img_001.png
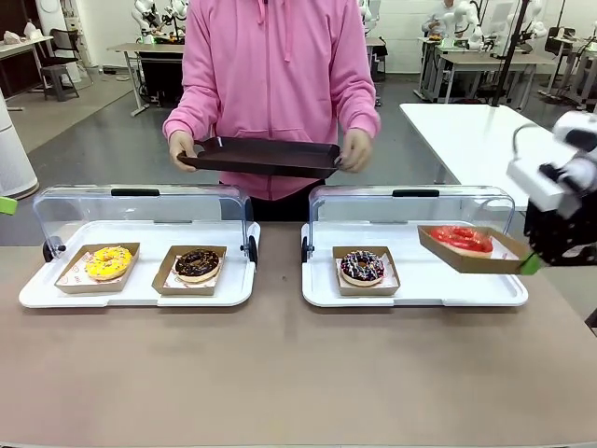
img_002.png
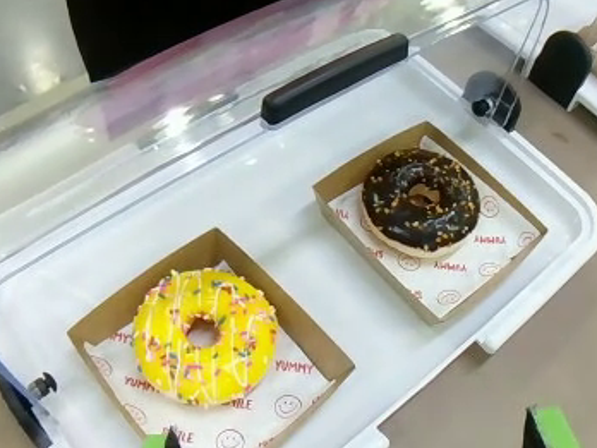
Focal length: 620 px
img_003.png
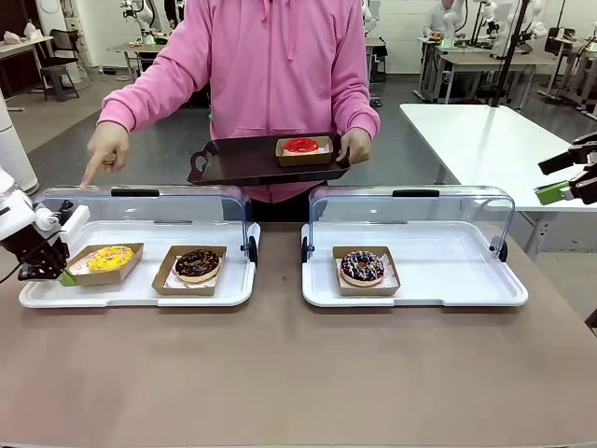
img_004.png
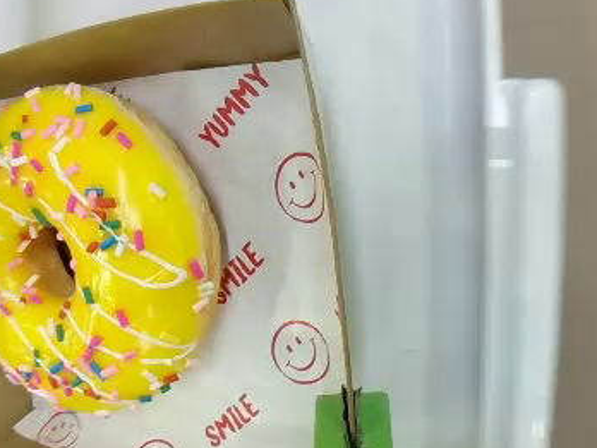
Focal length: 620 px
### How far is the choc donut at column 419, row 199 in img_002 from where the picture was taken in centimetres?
Somewhere near 47.3 cm.

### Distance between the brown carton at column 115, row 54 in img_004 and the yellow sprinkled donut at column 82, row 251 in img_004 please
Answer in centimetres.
Roughly 5.6 cm in a straight line.

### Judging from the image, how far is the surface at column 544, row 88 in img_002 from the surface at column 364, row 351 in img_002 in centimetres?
Roughly 35.8 cm.

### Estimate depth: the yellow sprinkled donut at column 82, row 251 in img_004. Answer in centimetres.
Maybe 15.4 cm.

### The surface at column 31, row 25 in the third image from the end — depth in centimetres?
Approximately 198.2 cm.

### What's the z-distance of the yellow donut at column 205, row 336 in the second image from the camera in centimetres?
About 40.8 cm.

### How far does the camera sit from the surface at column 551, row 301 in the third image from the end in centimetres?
Close to 46.7 cm.

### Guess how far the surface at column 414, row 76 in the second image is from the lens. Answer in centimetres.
That's 57.2 cm.

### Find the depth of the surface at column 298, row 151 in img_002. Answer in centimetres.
I'd estimate 52.5 cm.

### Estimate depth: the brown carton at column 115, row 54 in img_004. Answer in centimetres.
Depth: 16.6 cm.

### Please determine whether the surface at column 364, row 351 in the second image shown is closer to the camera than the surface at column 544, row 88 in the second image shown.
yes

